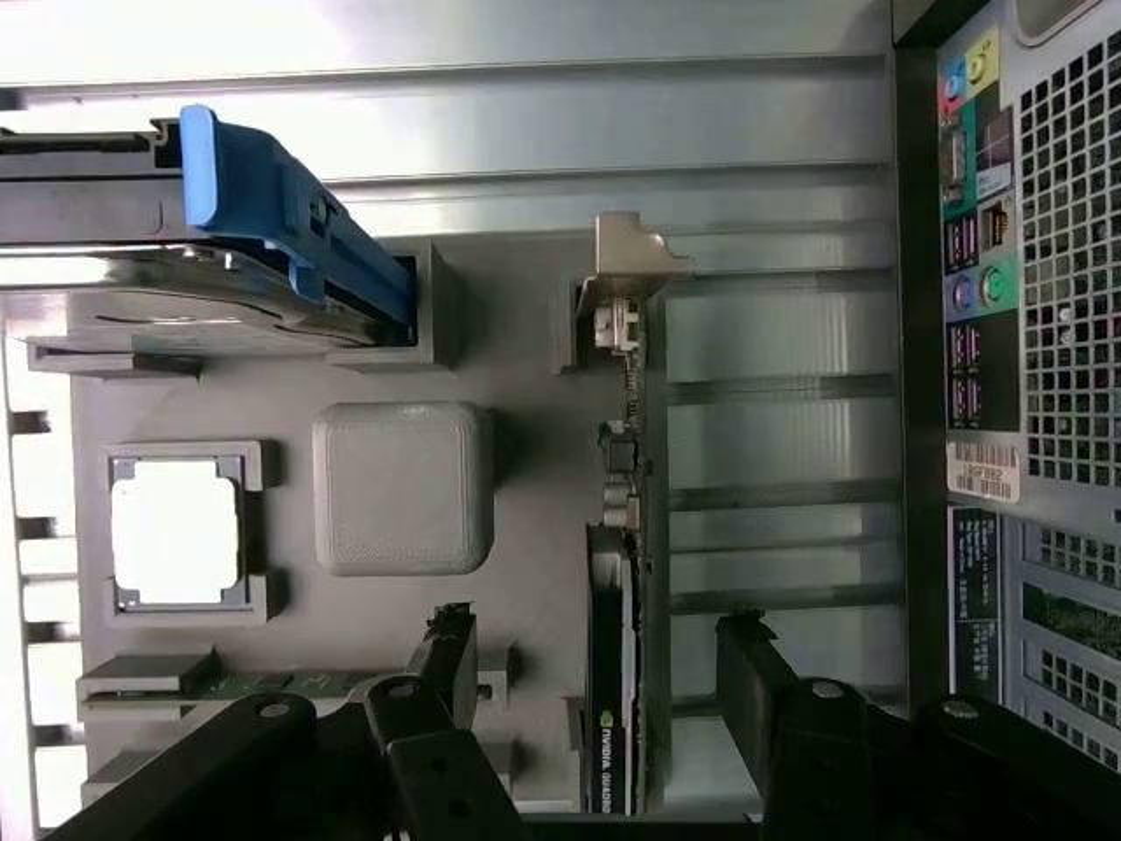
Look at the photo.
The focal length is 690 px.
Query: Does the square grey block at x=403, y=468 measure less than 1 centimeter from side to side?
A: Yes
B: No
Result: B
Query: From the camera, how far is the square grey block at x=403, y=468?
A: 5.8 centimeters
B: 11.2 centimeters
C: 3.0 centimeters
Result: B
